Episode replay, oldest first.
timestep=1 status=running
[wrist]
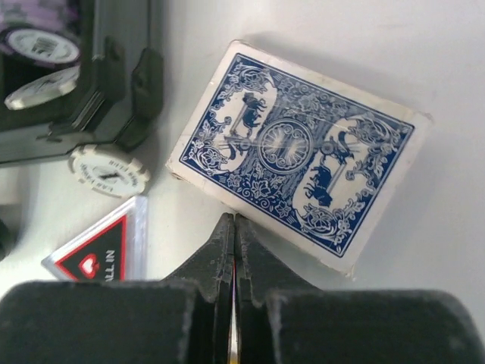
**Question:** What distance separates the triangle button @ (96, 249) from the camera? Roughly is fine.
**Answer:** Estimated at 17cm.

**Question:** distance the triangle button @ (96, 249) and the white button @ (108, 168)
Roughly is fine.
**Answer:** Around 5cm, point to point.

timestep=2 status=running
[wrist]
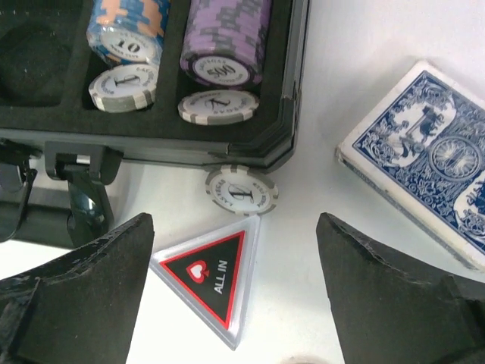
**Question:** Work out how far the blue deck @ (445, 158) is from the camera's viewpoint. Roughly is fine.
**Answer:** Estimated at 16cm.

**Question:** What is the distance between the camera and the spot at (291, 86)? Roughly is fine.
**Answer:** Around 14cm.

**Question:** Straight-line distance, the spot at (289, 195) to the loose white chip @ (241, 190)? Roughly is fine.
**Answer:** Close to 3cm.

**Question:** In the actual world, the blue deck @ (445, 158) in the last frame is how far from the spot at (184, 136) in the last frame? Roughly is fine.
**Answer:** 13cm

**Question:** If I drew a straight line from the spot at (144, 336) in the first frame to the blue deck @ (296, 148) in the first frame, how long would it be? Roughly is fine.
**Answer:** Approximately 11cm.

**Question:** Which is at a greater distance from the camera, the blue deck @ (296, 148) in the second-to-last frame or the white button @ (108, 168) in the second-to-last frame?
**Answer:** The white button sits farther back.

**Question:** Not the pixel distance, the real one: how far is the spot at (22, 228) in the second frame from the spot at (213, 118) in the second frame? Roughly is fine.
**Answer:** Roughly 14cm.

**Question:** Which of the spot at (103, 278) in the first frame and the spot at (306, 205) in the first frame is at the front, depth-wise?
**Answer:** Should be the spot at (306, 205) in the first frame.

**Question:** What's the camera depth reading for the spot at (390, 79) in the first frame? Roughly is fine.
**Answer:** It's about 14cm away.

